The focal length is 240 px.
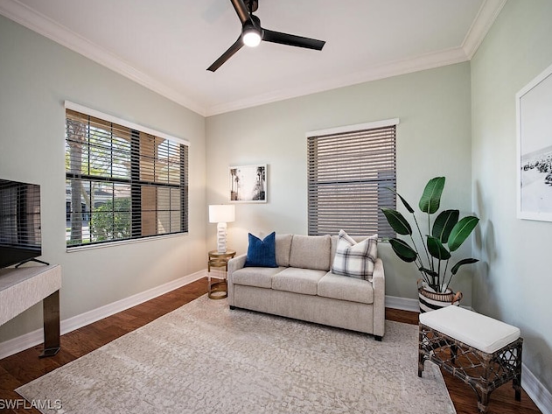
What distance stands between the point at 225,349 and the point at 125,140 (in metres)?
2.74

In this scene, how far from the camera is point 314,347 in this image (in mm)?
2216

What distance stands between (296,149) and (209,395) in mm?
3036

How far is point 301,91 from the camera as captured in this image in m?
3.59

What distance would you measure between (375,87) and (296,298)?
282 cm

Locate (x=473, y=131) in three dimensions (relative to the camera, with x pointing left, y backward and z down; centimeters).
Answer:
(-221, -272, -84)

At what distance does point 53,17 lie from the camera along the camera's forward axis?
2233 mm

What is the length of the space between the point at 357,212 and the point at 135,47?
3307 mm

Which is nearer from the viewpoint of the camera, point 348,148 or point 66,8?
point 66,8

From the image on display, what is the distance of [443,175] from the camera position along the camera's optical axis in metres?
2.88

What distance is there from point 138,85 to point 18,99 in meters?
1.34

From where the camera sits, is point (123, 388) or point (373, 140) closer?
point (123, 388)

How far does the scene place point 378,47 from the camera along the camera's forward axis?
2721mm

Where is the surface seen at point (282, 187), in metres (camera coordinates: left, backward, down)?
(-0.10, -3.76, -0.30)

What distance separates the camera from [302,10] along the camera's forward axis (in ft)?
7.16

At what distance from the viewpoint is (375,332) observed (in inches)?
90.3

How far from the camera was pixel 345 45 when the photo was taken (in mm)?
2662

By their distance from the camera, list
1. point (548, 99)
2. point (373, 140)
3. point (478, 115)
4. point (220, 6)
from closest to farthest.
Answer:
point (548, 99)
point (220, 6)
point (478, 115)
point (373, 140)

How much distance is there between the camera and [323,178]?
11.5ft

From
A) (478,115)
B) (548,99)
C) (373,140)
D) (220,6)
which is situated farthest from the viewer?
(373,140)

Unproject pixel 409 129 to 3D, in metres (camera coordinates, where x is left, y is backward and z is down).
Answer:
(-1.67, -3.03, -0.96)

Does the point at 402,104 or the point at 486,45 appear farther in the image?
the point at 402,104

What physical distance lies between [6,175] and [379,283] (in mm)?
3462
